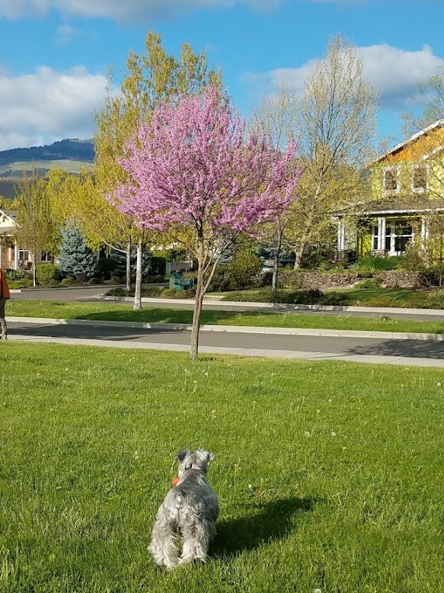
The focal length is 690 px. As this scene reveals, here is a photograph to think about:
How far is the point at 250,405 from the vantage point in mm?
8401

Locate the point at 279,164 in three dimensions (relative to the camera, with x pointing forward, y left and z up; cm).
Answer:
(1269, -105, 241)

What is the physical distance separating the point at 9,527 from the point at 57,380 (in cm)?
561

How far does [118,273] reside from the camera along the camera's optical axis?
5279cm

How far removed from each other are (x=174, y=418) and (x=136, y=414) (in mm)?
497

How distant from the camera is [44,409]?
7.73m

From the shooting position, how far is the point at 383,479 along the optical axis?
5.45 meters

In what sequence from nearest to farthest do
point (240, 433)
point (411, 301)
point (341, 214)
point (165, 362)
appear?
point (240, 433)
point (165, 362)
point (411, 301)
point (341, 214)

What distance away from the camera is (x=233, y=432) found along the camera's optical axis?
22.5ft

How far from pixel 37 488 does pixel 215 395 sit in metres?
4.11

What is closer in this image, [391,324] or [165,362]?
[165,362]

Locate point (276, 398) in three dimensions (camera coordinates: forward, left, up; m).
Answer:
(8.92, -0.69, -1.32)

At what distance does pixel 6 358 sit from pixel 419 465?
27.3 ft

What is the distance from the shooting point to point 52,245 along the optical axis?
2072 inches

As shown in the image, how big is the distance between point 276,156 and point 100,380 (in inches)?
224

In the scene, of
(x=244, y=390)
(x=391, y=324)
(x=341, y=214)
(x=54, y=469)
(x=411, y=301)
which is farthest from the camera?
(x=341, y=214)

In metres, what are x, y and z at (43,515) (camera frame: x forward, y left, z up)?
(4.48, 1.19, -1.45)

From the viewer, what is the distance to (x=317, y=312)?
27713mm

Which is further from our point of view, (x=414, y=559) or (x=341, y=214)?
(x=341, y=214)

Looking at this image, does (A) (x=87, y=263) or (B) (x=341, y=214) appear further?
(A) (x=87, y=263)

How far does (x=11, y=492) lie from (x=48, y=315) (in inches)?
810

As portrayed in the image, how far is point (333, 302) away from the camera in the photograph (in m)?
30.4

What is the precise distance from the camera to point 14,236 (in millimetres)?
55879
